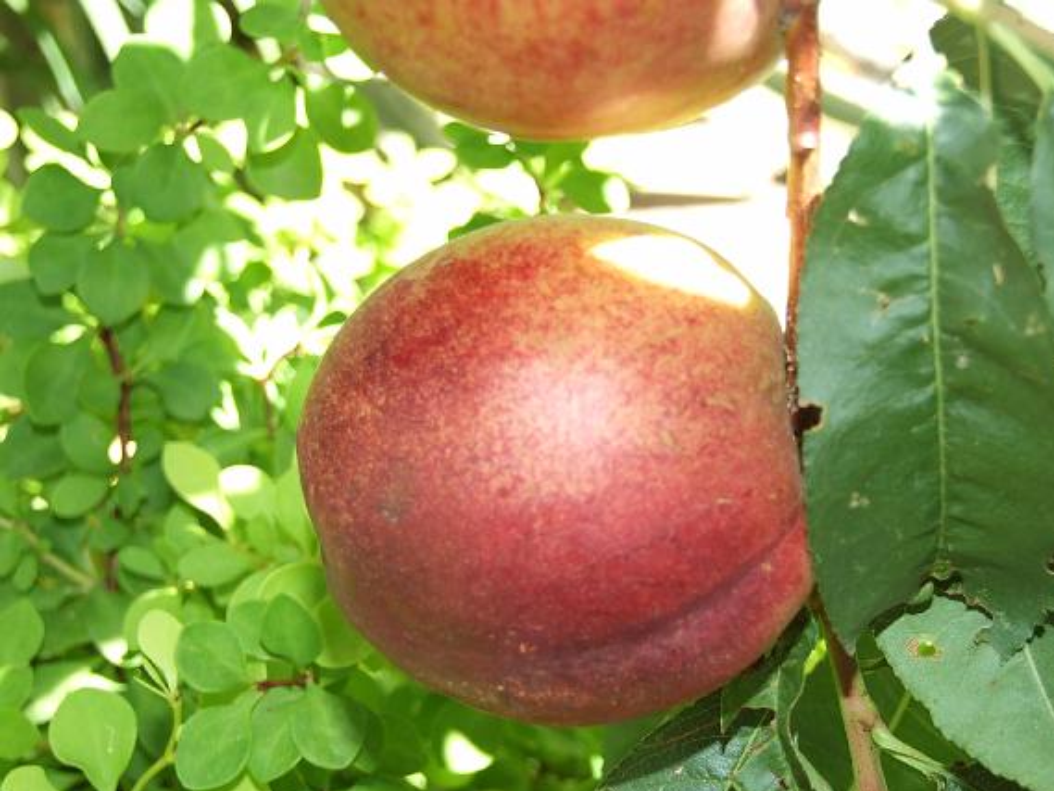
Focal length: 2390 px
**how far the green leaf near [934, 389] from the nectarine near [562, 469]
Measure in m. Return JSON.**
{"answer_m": 0.052}

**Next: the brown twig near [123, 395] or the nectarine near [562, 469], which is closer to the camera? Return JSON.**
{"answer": "nectarine"}

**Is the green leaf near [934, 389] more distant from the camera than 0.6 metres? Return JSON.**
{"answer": false}

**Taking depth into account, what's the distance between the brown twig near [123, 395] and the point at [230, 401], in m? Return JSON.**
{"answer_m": 0.026}

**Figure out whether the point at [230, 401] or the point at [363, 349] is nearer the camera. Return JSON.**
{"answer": "point at [363, 349]"}

